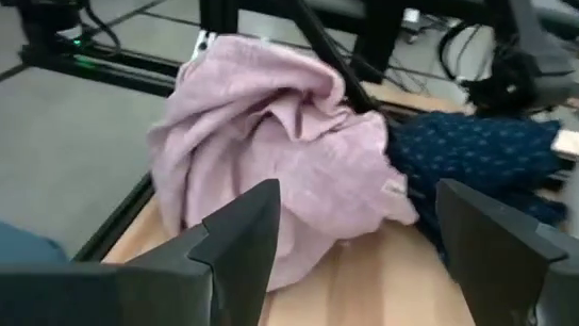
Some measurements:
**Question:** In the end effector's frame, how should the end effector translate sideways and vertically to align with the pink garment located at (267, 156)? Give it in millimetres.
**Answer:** To center the pink garment located at (267, 156) on the tool axis, the gripper moves 51 mm to the left and 44 mm down.

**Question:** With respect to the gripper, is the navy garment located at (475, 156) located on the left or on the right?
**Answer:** To reach the navy garment located at (475, 156), the hand has to go right.

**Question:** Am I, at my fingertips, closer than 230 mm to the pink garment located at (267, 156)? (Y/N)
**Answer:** Y

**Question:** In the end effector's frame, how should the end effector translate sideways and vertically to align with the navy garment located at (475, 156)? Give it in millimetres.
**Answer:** The alignment correction needed for the navy garment located at (475, 156) in the end effector's frame is 131 mm to the right and 75 mm down.

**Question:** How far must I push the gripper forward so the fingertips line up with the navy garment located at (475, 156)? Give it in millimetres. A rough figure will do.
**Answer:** Only counting the approach direction, the navy garment located at (475, 156) is forward of the fingertip plane by 199 mm.

